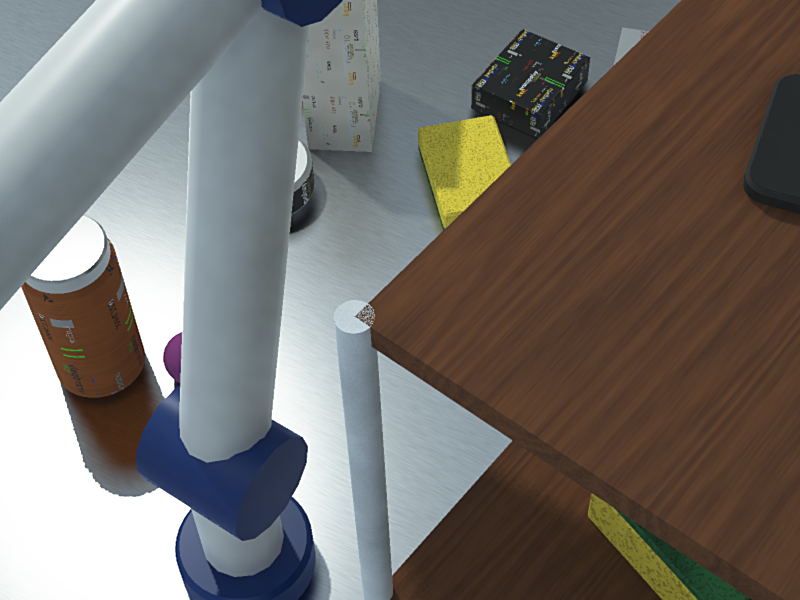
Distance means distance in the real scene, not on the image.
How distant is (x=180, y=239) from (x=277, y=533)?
13.28 inches

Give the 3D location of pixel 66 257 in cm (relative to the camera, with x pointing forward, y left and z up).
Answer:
(97.5, 23.8, 3.0)

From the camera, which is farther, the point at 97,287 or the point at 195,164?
the point at 97,287

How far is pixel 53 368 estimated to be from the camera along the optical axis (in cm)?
109.9

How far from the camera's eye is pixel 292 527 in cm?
96.8

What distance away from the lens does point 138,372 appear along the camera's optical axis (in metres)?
1.084

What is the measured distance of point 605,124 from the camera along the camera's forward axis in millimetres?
572

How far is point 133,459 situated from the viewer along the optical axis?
3.431ft

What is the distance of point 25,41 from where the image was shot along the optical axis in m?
1.336

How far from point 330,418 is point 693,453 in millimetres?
610

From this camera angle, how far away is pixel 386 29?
1.333 m

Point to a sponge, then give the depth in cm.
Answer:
(461, 162), 118.9 cm

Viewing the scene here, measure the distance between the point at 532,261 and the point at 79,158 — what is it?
19.2 centimetres

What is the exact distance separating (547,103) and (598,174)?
0.680m

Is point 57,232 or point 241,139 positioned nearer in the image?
point 57,232

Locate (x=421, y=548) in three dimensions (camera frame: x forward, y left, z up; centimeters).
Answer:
(71.8, -1.1, -13.1)

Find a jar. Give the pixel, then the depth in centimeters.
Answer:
(86, 313), 99.2 centimeters

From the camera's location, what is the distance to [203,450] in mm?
832

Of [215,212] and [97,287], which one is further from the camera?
[97,287]
